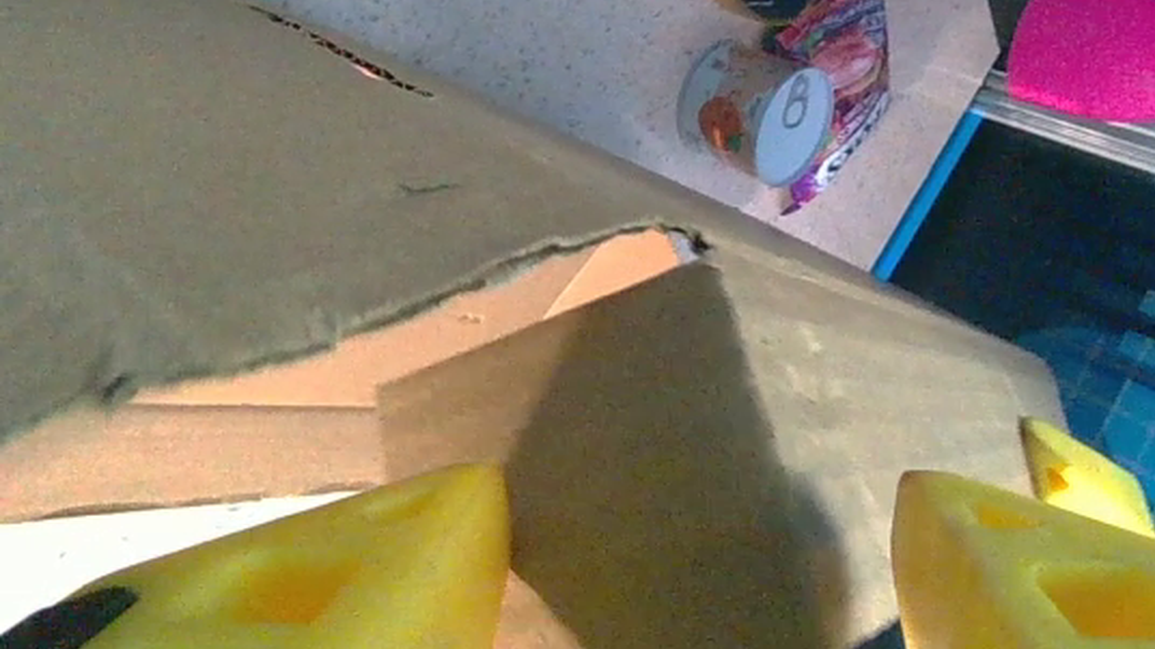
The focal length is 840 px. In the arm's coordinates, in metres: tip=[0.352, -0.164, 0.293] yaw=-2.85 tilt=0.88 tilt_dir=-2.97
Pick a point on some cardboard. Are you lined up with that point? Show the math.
Cardboard: pixel (712, 382)
Going straight down, the gripper lands at: (700, 512)
Error right in the image ≈ 0.006 m
Error up in the image ≈ 0.013 m
Image right, in the arm's axes = (cos(yaw), sin(yaw)) = (cos(-2.85), sin(-2.85)) = (-0.958, -0.287)
Image up, in the arm's axes = (-sin(yaw), cos(yaw)) = (0.287, -0.958)
Move = error right × image right + error up × image up = 0.006 × (-0.958, -0.287) + 0.013 × (0.287, -0.958) = (-0.002, -0.014) m
New position = tip + move = (0.352, -0.164) + (-0.002, -0.014) = (0.350, -0.178) m
Length of the move = √((-0.002)² + (-0.014)²) = 0.014 m
Lined up (within 0.02 m)? 0.014 < 0.02, so yes
